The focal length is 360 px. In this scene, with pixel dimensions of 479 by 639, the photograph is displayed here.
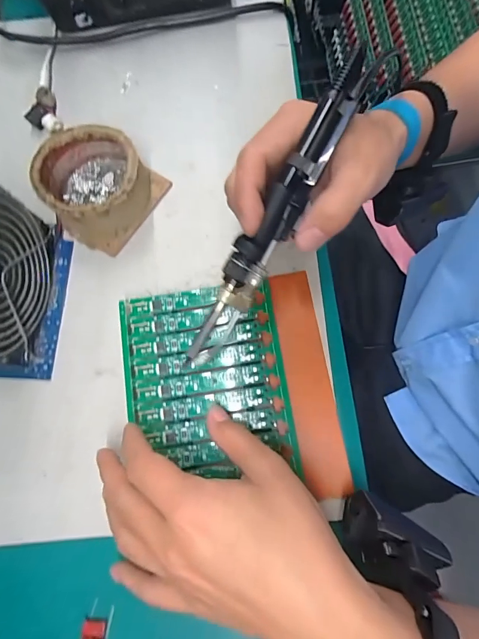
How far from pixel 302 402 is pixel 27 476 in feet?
0.723

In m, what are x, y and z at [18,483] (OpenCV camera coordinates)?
(-0.166, 0.123, 0.284)

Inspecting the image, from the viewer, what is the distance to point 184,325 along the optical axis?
290mm

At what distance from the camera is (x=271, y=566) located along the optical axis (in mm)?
176

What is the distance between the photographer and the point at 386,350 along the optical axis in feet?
1.544

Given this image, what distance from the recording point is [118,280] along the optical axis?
0.314 metres

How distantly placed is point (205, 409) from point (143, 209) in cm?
17.3

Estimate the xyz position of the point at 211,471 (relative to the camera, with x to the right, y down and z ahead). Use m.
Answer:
(-0.020, 0.109, 0.266)

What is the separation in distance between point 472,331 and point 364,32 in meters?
0.479

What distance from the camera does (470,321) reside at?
1.106 ft

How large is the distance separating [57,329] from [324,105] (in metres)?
0.262

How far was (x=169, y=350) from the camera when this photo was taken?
287 millimetres

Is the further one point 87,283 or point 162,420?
point 87,283

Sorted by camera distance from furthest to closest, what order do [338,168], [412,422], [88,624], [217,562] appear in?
[412,422] → [88,624] → [338,168] → [217,562]

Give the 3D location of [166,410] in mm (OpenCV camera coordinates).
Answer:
(-55, 68, 278)

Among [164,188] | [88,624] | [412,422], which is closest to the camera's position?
[88,624]

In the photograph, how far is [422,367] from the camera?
1.304 ft

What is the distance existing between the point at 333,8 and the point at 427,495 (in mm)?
856

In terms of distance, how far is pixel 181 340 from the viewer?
11.35 inches

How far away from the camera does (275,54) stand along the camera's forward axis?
35.6 centimetres

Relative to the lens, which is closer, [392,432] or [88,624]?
[88,624]

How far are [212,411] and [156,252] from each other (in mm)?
146

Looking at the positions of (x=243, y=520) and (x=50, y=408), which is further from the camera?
(x=50, y=408)
